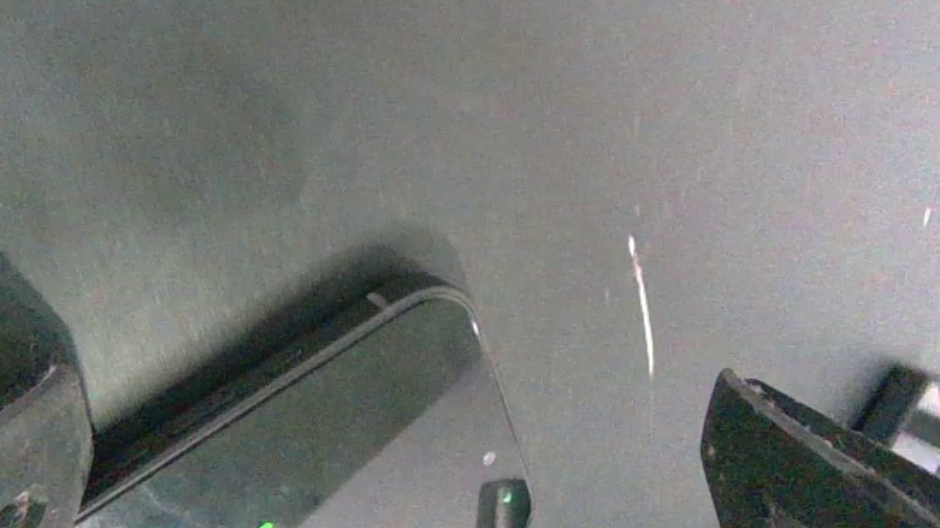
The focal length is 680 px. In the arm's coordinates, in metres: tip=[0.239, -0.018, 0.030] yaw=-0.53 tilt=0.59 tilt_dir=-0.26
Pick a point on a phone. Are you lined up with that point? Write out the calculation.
Phone: pixel (360, 460)
Where the gripper would land: (324, 345)
Offset right in the image: about 0.008 m
Offset up in the image: about -0.027 m
Image right, in the arm's axes = (cos(yaw), sin(yaw)) = (cos(-0.53), sin(-0.53)) = (0.863, -0.506)
Image up, in the arm's axes = (-sin(yaw), cos(yaw)) = (0.506, 0.863)
Move = offset right * image right + offset up * image up = 0.008 * (0.863, -0.506) + (-0.027) * (0.506, 0.863) = (-0.007, -0.027) m
New position = tip + move = (0.239, -0.018) + (-0.007, -0.027) = (0.232, -0.045) m
Distance to move = sqrt((-0.007)^2 + (-0.027)^2) = 0.028 m
Lined up (within 0.02 m)? 0.028 >= 0.02, so no
